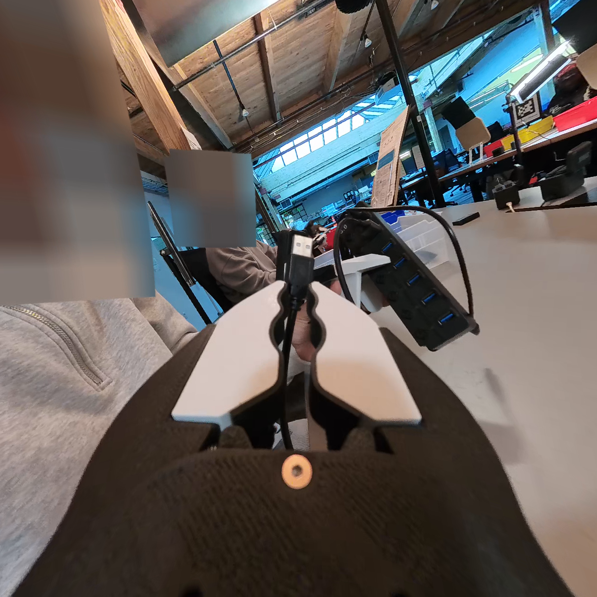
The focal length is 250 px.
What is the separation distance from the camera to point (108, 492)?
5.0 cm

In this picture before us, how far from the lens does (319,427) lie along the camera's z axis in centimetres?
27.0

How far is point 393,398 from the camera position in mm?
70

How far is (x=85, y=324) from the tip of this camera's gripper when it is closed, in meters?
0.270

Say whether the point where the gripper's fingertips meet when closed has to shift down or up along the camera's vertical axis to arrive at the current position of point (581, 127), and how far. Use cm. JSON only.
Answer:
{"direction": "up", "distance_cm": 97.7}

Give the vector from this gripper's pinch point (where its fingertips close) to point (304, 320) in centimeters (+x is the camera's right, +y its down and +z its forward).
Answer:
(0.8, 3.3, 15.9)

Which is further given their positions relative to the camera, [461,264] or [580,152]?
[580,152]

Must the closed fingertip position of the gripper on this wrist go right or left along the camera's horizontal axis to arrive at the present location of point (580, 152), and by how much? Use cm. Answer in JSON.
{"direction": "right", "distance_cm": 57.5}

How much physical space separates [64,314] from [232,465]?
0.311m

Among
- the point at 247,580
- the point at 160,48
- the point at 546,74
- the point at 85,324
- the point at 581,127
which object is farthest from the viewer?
the point at 160,48

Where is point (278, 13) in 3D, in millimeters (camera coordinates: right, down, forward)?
(-252, -3576, 3147)

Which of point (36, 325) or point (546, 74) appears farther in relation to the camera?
point (546, 74)

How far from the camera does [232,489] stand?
0.156 feet

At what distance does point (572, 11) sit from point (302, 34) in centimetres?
383.8

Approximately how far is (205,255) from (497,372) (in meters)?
1.213

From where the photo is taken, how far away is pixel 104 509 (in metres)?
0.048

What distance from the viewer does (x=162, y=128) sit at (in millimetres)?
1755

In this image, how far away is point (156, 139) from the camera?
4421 millimetres

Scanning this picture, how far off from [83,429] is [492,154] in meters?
3.236

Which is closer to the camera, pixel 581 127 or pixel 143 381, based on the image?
pixel 143 381

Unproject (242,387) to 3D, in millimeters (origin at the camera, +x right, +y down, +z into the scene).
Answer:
(-16, 25, 72)

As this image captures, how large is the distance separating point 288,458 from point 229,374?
3.1 centimetres

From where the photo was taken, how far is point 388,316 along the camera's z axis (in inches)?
16.81

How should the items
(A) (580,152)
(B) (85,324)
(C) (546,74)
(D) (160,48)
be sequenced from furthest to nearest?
(D) (160,48), (C) (546,74), (A) (580,152), (B) (85,324)

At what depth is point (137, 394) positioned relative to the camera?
0.227 feet

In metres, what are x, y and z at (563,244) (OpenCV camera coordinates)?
(0.401, -0.082, 0.379)

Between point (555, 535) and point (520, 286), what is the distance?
0.296 meters
